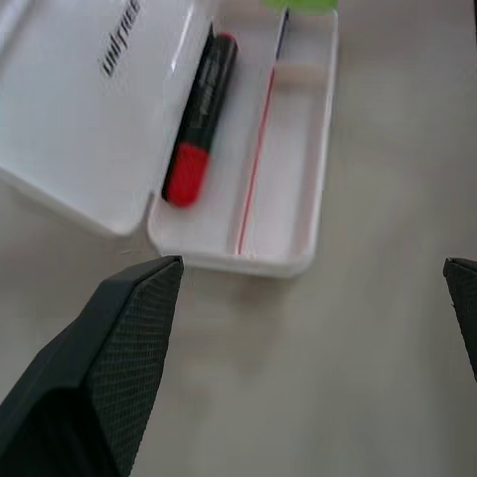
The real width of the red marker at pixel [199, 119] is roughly 19 millimetres.
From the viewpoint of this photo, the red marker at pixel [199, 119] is 226 millimetres away.
